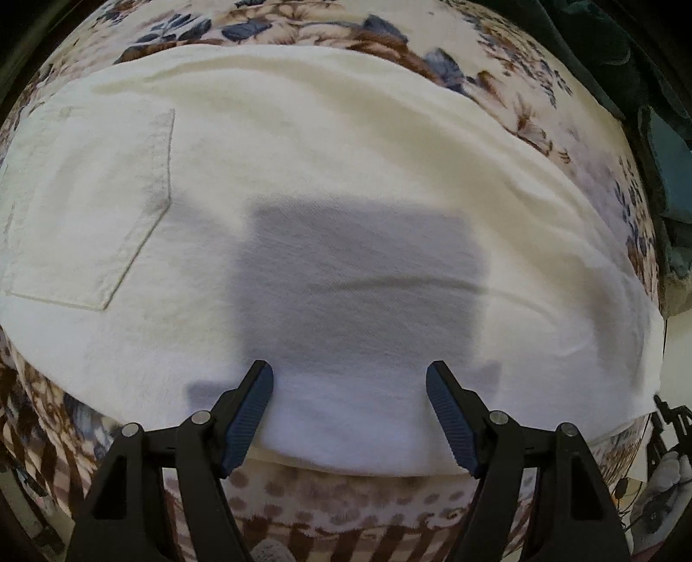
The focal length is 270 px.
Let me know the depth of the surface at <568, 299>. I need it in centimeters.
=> Its depth is about 13.7 cm.
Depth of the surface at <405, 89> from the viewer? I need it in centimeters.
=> I'd estimate 11.6 cm.
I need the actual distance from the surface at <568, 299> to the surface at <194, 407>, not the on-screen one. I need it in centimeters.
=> It comes to 23.3 cm.
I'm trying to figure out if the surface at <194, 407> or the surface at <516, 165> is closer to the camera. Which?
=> The surface at <194, 407> is nearer.
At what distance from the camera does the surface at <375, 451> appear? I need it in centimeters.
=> About 11.0 cm.
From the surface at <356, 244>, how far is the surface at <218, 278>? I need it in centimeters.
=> Somewhere around 6.1 cm.
